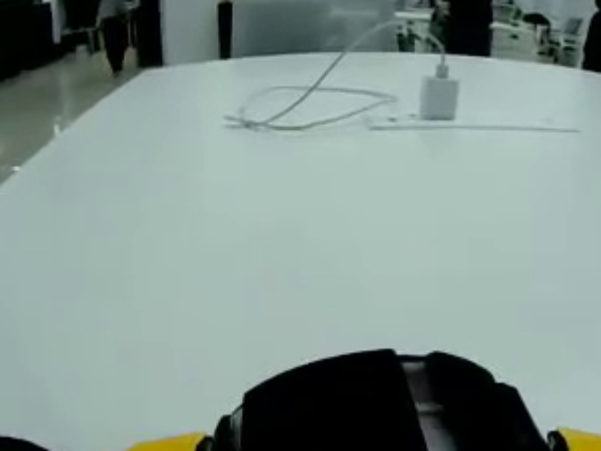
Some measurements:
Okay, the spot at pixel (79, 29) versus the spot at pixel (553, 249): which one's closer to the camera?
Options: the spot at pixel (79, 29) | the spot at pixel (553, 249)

the spot at pixel (553, 249)

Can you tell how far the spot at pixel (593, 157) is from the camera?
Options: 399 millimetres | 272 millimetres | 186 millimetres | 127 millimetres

399 millimetres

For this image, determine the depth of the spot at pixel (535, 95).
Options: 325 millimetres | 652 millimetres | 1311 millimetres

652 millimetres

